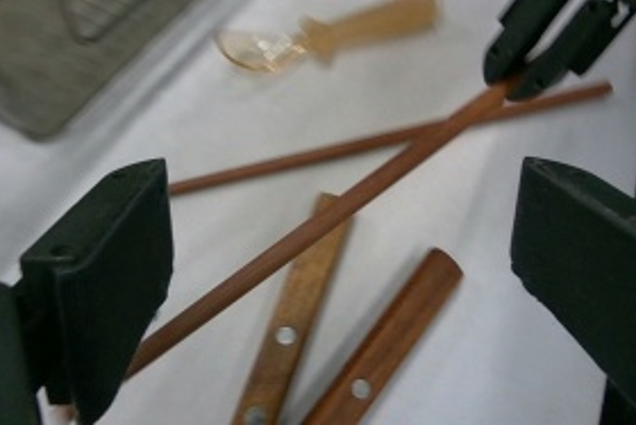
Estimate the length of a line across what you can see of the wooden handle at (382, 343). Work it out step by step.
Physical size ≈ 1.3 cm
Edge pixels: (370, 334), (401, 357)
Size in pixels = sqrt((401 - 370)^2 + (357 - 334)^2) = 39 px
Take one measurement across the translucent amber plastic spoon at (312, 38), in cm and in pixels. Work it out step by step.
Physical size ≈ 11.7 cm
Edge pixels: (229, 56), (438, 12)
Size in pixels = sqrt((438 - 229)^2 + (56 - 12)^2) = 214 px
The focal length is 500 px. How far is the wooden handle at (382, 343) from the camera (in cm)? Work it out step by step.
Distance from the camera = focal length * physical size / size in pixels = 500 * 1.3 / 39 = 16.7 cm
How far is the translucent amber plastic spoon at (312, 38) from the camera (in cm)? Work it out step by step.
Distance from the camera = focal length * physical size / size in pixels = 500 * 11.7 / 214 = 27.3 cm
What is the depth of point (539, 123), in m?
0.247
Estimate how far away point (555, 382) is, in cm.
17.7
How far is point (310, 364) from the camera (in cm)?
17.4
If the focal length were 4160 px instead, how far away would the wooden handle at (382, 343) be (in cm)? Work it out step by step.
Distance from the camera = focal length * physical size / size in pixels = 4160 * 1.3 / 39 = 138.7 cm
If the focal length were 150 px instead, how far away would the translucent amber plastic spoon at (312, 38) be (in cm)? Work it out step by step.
Distance from the camera = focal length * physical size / size in pixels = 150 * 11.7 / 214 = 8.2 cm
